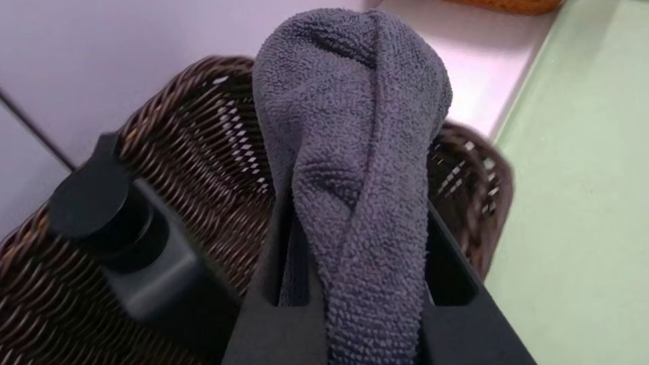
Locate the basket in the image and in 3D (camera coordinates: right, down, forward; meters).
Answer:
(178, 144), at (-0.089, -0.023, 0.263)

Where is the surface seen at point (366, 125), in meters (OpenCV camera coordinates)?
(0.010, -0.013, 0.103)

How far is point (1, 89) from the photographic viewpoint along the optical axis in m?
0.184

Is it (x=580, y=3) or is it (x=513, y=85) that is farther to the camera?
(x=580, y=3)

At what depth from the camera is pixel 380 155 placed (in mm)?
96

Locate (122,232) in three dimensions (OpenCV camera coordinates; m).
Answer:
(-0.074, 0.018, 0.158)

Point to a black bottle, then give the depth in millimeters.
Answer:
[117, 231], 156 millimeters

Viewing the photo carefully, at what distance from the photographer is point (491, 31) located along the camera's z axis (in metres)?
0.407

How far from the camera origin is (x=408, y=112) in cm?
10.4

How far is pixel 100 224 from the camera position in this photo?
0.150 m

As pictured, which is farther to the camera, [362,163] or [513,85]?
[513,85]

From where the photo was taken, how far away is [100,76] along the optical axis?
0.722 ft

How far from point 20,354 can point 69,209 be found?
112 millimetres

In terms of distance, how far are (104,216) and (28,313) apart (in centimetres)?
10.5

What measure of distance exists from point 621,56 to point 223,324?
36.9 cm

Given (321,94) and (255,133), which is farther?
(255,133)

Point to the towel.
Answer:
(356, 164)

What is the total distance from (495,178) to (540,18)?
283 millimetres

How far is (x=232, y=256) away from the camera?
29.2 centimetres

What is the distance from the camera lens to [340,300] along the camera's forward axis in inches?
3.23
